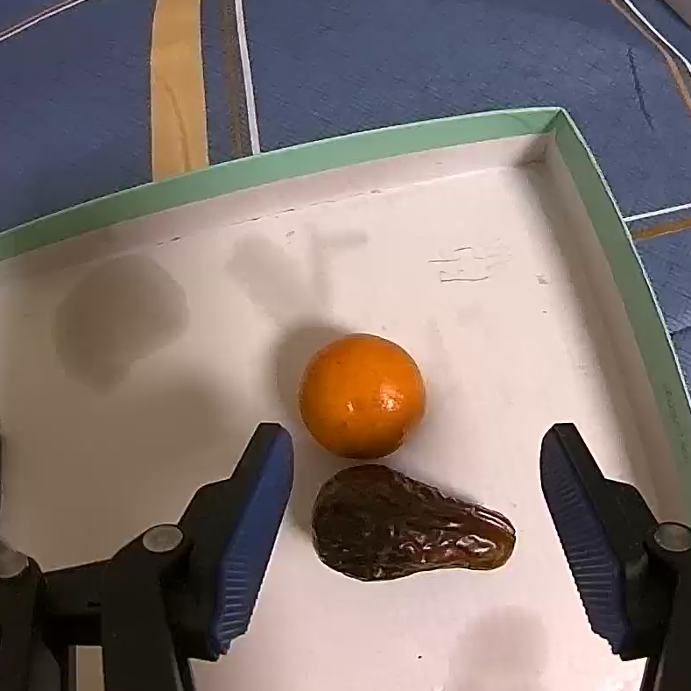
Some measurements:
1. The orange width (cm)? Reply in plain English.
Best guess: 3.3cm.
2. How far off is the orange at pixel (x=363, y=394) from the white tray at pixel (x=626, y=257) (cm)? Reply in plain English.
It comes to 9.0cm.
